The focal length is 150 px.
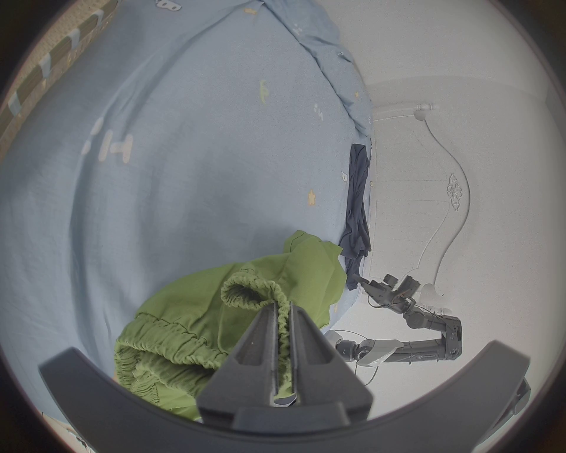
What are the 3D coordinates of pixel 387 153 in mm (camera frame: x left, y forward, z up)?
(-724, 875, 513)

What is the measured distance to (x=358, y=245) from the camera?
508mm

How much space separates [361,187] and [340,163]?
0.538ft

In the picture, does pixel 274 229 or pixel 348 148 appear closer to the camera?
pixel 274 229

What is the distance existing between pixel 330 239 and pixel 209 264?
0.340 m

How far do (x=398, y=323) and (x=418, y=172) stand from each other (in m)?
0.903

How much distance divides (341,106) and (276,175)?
0.540 metres

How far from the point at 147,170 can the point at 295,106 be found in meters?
0.294

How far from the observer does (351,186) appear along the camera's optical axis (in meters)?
0.550

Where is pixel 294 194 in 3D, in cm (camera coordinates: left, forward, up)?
(-2.0, 27.7, 6.0)

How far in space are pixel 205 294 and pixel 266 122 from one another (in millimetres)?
251

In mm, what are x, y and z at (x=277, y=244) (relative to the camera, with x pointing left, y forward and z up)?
(10, 252, -29)

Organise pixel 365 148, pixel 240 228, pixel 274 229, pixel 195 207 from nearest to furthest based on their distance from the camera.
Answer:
pixel 195 207 < pixel 240 228 < pixel 274 229 < pixel 365 148

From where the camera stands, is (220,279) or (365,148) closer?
(220,279)

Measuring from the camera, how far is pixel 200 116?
0.443 feet

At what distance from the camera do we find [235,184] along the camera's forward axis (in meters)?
0.183

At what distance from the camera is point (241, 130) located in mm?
180

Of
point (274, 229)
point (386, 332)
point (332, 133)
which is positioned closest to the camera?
point (274, 229)

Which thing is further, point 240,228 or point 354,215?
point 354,215

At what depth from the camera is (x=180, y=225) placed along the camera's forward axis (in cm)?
13.6

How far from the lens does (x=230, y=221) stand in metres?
0.183

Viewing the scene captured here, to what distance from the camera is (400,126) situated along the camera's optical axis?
2.672 ft

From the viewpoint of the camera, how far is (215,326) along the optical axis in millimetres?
141
